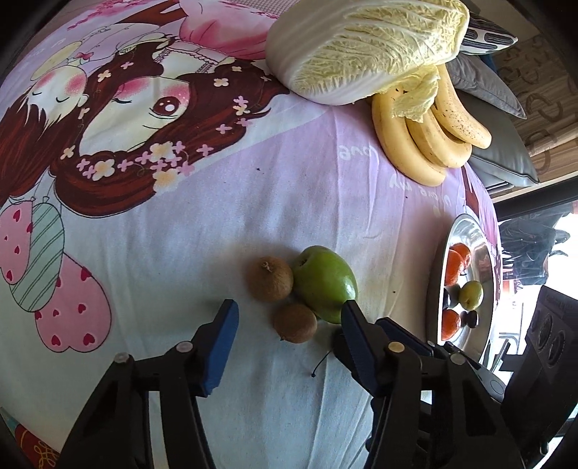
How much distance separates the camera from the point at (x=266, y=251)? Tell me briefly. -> From the viewpoint of this photo, the point at (x=266, y=251) is 13.4 cm away.
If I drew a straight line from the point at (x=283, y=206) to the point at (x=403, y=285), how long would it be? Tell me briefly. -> The point at (x=283, y=206) and the point at (x=403, y=285) are 13.1 cm apart.
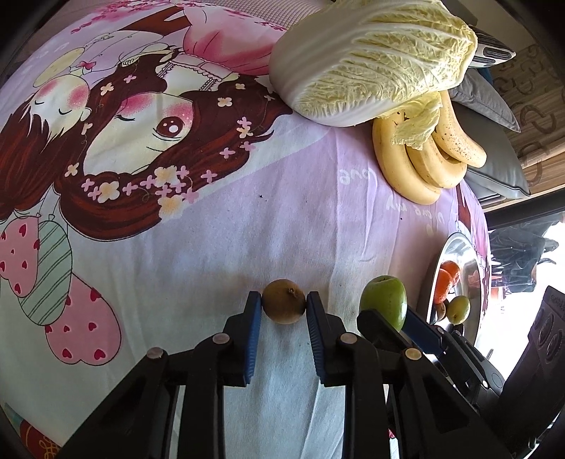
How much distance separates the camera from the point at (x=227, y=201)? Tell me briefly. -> From the viewpoint of this photo, the point at (x=227, y=201) is 13.6 cm away.
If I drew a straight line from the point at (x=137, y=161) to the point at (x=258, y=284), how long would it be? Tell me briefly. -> The point at (x=137, y=161) and the point at (x=258, y=284) are 11.7 cm apart.
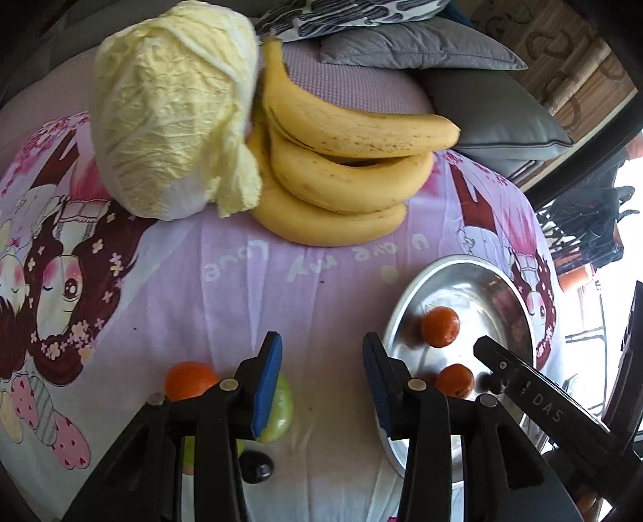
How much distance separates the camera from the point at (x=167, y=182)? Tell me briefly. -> From the viewpoint of this photo, the point at (x=167, y=182) is 11.0 cm away.
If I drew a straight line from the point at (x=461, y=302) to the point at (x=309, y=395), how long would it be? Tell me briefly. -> The point at (x=461, y=302) and the point at (x=309, y=395) are 18.0 cm apart.
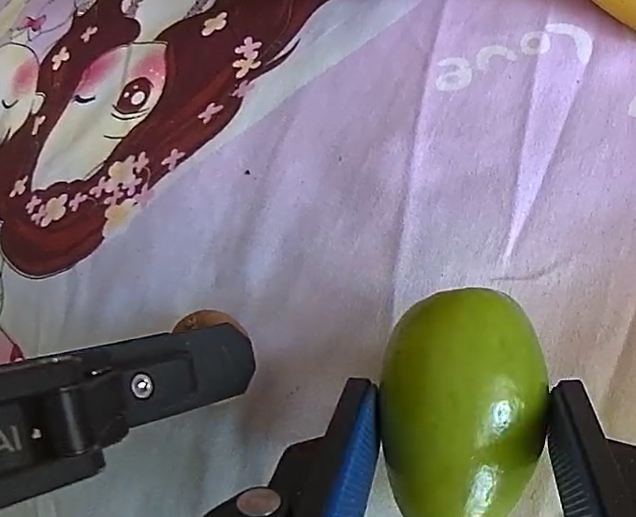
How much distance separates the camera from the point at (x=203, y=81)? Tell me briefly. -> From the viewpoint of this photo, the point at (x=203, y=81) is 23.6 cm away.
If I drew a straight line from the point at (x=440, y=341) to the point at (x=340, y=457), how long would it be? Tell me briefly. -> The point at (x=440, y=341) and the point at (x=340, y=457) are 3.1 cm apart.
